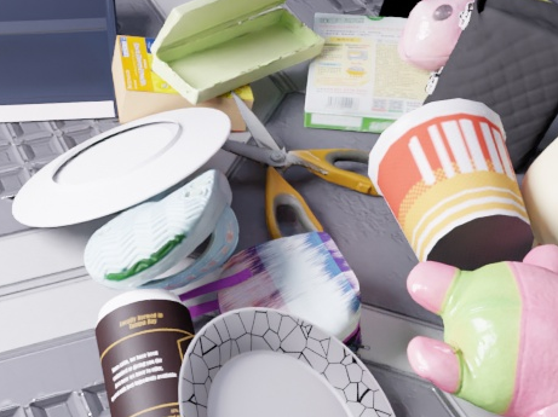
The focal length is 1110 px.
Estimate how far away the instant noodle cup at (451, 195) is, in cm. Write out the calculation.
Endpoints: (423, 105), (471, 270)
Real size ≈ 14.8 cm
Apparent size = √((471 − 423)² + (270 − 105)²) = 172 px
Distance = focal length × real size / apparent size = 1110 × 14.8 / 172 = 95.5 cm
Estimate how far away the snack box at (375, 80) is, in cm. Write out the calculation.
Endpoints: (307, 74), (432, 74)
Real size ≈ 13.1 cm
Apparent size = 432 − 307 = 125 px
Distance = focal length × real size / apparent size = 1110 × 13.1 / 125 = 116.3 cm
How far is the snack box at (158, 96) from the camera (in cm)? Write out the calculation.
Endpoints: (115, 113), (244, 122)
Real size ≈ 12.9 cm
Apparent size = √((244 − 115)² + (122 − 113)²) = 129 px
Distance = focal length × real size / apparent size = 1110 × 12.9 / 129 = 111.0 cm
